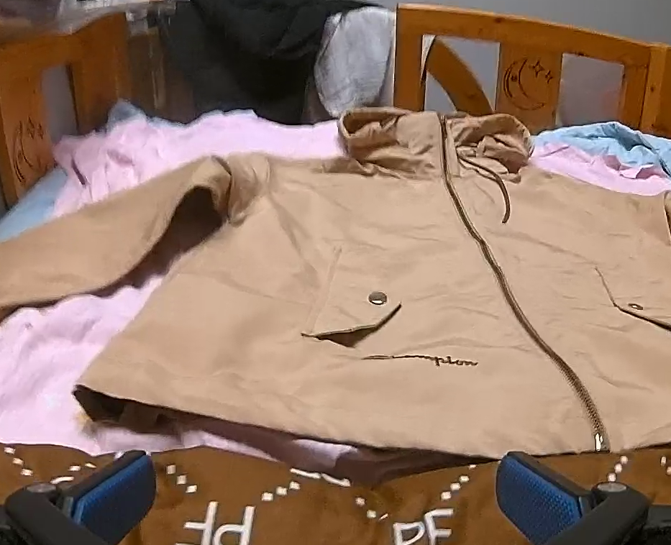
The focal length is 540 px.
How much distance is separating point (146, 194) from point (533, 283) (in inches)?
15.18

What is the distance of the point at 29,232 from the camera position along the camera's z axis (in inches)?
20.18

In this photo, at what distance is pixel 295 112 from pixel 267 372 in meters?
0.965

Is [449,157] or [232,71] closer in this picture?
[449,157]

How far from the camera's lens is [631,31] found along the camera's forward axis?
2.177 m

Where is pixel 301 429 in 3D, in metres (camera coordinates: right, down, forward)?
(-0.017, 0.080, 0.266)

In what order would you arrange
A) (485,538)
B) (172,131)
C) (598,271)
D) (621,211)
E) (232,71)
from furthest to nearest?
(232,71)
(172,131)
(621,211)
(598,271)
(485,538)

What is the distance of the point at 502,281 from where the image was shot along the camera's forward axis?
475 millimetres

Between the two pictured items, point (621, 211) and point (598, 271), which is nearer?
point (598, 271)

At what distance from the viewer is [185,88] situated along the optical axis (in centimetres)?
119.6

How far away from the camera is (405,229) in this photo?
1.858 ft

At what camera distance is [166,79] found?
1202 mm

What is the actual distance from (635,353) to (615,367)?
0.031 meters

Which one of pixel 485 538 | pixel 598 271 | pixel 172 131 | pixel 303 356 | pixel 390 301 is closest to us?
pixel 485 538

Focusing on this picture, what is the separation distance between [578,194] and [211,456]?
0.623 metres

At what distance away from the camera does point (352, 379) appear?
12.41 inches

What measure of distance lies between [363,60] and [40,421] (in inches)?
44.84

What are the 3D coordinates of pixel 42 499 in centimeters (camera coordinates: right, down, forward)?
(-5.4, 4.0, 8.0)

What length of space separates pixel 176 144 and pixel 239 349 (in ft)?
1.653

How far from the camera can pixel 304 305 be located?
402 mm

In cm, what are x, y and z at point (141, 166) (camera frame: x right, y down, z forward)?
(-24.8, -14.0, 64.6)

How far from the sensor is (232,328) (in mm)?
350
